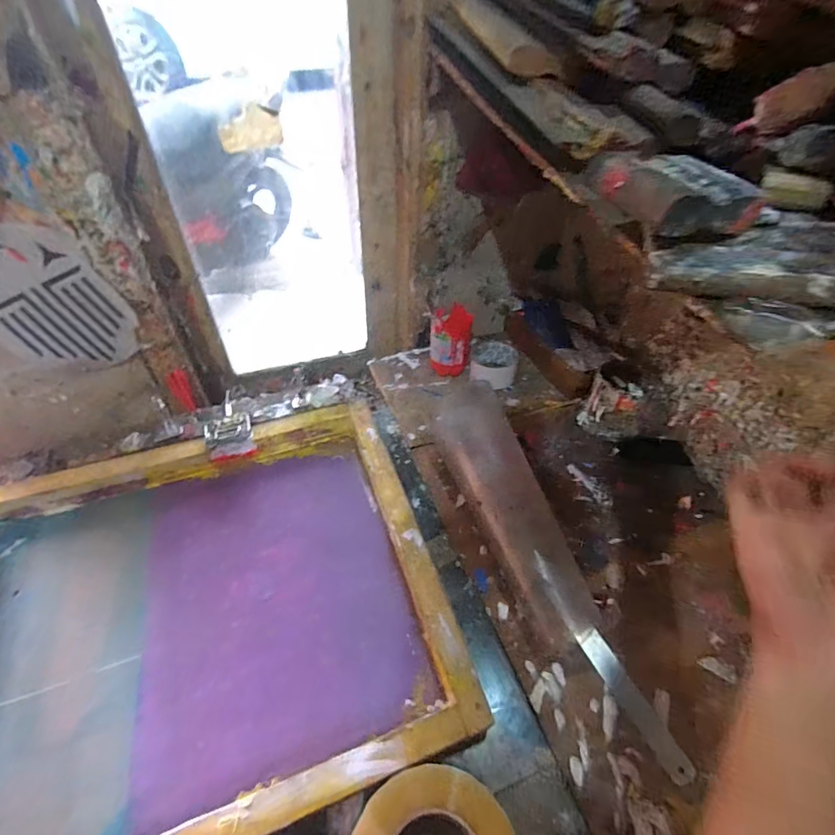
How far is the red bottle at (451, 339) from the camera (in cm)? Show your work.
Opposite edges: (455, 303), (452, 377)
True size ≈ 13.2 cm
Size in pixels = sqrt((455 - 452)^2 + (377 - 303)^2) = 74 px
Focal length ≈ 440 px
Depth = focal length * true size / size in pixels = 440 * 13.2 / 74 = 78.5 cm
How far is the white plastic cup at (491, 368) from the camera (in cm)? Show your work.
Opposite edges: (495, 339), (495, 390)
True size ≈ 9.2 cm
Size in pixels = 390 - 339 = 51 px
Depth = focal length * true size / size in pixels = 440 * 9.2 / 51 = 79.4 cm
